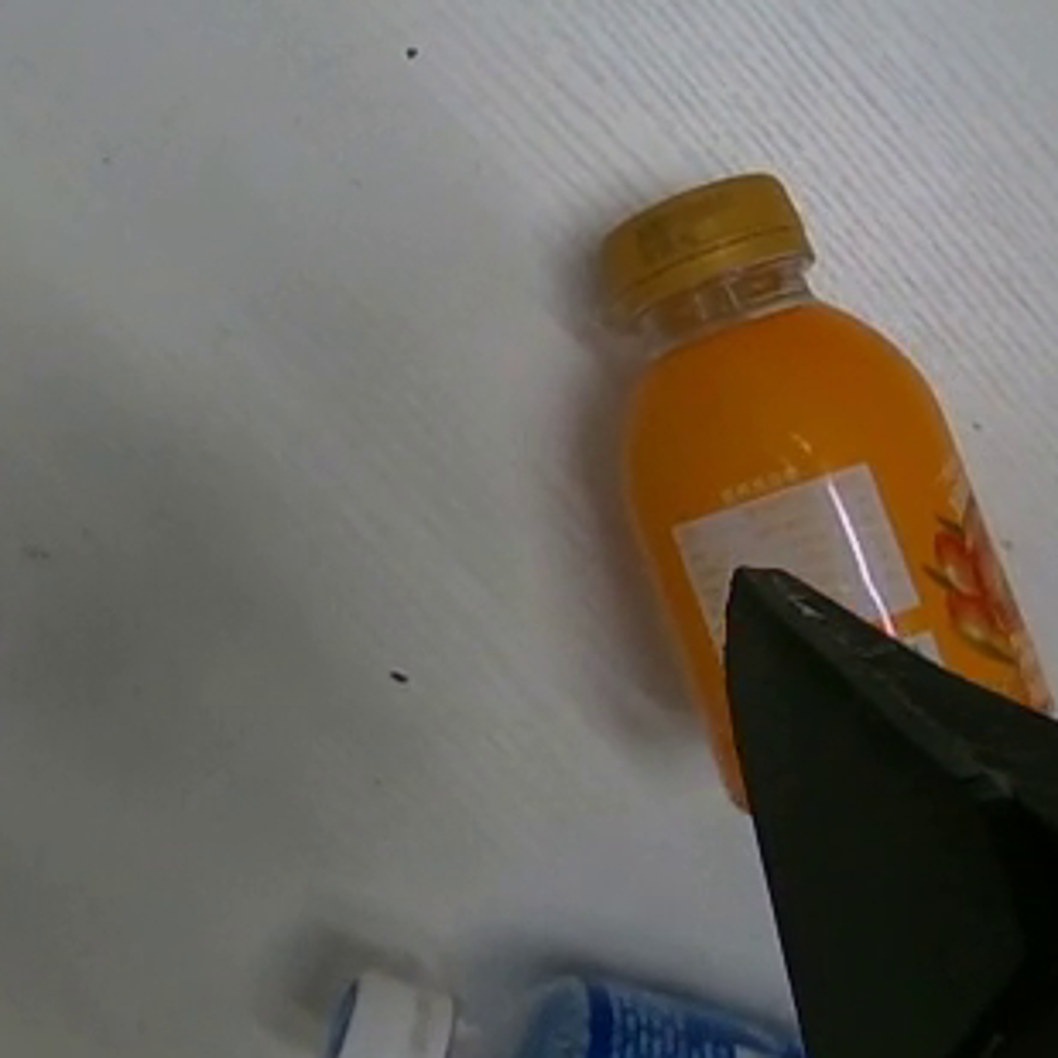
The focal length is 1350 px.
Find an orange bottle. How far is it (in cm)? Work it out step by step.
Location: (785, 446)
Edge pixels: (637, 529), (944, 422)
Apparent span = √((944 − 637)² + (529 − 422)²) = 325 px
Actual span ≈ 5.9 cm
Distance from the camera = focal length × actual span / apparent span = 1350 × 5.9 / 325 = 24.5 cm
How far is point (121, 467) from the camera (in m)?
0.300
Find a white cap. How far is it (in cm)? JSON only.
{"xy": [392, 1032], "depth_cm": 27.8}
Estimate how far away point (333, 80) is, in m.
0.288
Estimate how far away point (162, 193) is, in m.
0.292
